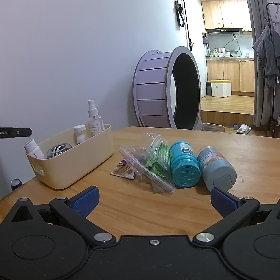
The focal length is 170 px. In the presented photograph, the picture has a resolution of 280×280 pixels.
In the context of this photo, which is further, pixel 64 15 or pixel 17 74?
pixel 64 15

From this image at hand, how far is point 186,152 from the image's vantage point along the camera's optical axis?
283 mm

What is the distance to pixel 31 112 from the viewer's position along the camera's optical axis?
772 mm

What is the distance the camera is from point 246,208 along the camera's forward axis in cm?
7.6

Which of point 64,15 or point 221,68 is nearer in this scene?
point 64,15

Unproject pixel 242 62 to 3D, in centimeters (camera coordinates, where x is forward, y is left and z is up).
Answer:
(268.8, -192.9, 151.1)

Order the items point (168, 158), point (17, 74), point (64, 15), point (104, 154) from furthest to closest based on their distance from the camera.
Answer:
point (64, 15), point (17, 74), point (104, 154), point (168, 158)

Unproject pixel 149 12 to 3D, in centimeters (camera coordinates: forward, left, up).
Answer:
(141.1, -6.1, 128.1)

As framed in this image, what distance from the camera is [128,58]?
1.30 meters

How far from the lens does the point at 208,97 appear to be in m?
2.94

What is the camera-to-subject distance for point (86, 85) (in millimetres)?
1043

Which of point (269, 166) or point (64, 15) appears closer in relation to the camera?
point (269, 166)

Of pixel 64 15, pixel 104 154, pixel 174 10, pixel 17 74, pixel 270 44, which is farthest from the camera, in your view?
pixel 174 10

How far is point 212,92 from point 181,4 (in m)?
1.70

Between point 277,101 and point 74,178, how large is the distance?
1975 mm

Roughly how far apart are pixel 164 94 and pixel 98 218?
0.99m

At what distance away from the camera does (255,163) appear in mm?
291

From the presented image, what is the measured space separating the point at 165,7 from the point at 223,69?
1910 mm

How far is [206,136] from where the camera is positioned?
45.0cm

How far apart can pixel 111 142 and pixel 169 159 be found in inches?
6.46

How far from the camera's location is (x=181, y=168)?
25.6 centimetres

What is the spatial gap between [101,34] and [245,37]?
132.97 inches

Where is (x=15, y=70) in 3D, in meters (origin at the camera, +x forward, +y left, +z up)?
(0.652, 0.624, 0.344)
